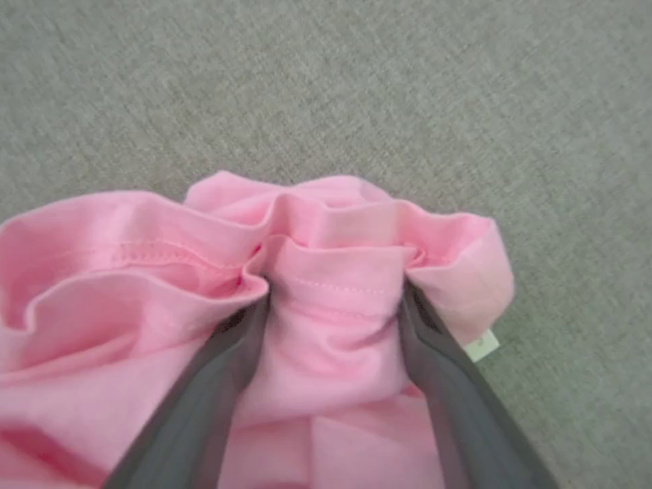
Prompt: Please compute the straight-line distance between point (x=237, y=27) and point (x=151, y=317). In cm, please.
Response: ~8 cm

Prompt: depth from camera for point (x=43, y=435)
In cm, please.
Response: Depth: 8 cm.

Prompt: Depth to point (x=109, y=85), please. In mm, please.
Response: Roughly 96 mm from the viewpoint.

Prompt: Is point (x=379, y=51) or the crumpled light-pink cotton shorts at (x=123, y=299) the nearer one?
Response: Should be the crumpled light-pink cotton shorts at (x=123, y=299).

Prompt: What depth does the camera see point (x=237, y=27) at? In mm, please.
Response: That's 98 mm.

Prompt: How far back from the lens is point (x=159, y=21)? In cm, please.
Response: Around 10 cm.

